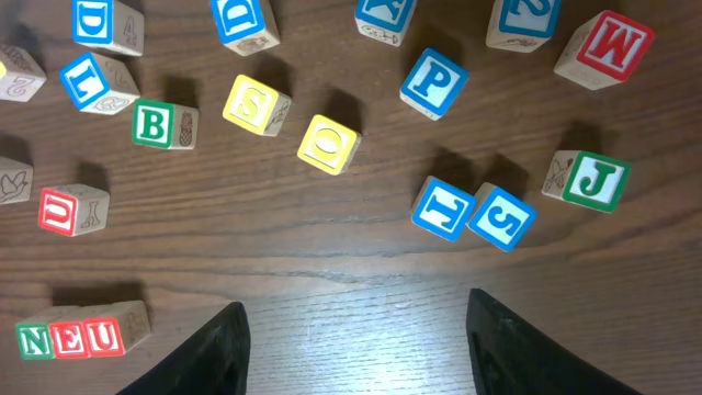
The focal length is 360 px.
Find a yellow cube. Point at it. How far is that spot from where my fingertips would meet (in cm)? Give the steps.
Where the fingertips would meet: at (346, 326), depth ≈ 9.5 cm
Yellow cube: at (330, 142), depth ≈ 22.0 cm
Forward = object depth − fingertip depth = 22.0 − 9.5 = 12.5 cm
Right of the fingertips ≈ -1.0 cm
Down from the fingertips ≈ -6.8 cm
Distance = √(forward² + right² + down²) = √(12.5² + (-1.0)² + (-6.8)²) = 14.3 cm
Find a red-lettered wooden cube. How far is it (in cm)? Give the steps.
Pixel: (610, 42)
Edge pixels: (574, 36), (634, 66)
Size in pixels = √((634 − 574)² + (66 − 36)²) = 67 px
Physical size ≈ 3.5 cm
Depth = focal length × physical size ÷ size in pixels = 360 × 3.5 ÷ 67 = 18.8 cm
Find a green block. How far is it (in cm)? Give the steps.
Pixel: (593, 191)
Edge pixels: (571, 174), (622, 189)
Size in pixels = √((622 − 571)² + (189 − 174)²) = 53 px
Physical size ≈ 2.9 cm
Depth = focal length × physical size ÷ size in pixels = 360 × 2.9 ÷ 53 = 19.7 cm
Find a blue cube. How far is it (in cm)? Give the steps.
Pixel: (434, 82)
Edge pixels: (418, 109), (449, 60)
Size in pixels = √((449 − 418)² + (109 − 60)²) = 58 px
Physical size ≈ 3.2 cm
Depth = focal length × physical size ÷ size in pixels = 360 × 3.2 ÷ 58 = 19.9 cm
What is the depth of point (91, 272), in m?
0.294
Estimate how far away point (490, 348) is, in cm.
8.0
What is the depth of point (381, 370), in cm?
26.7
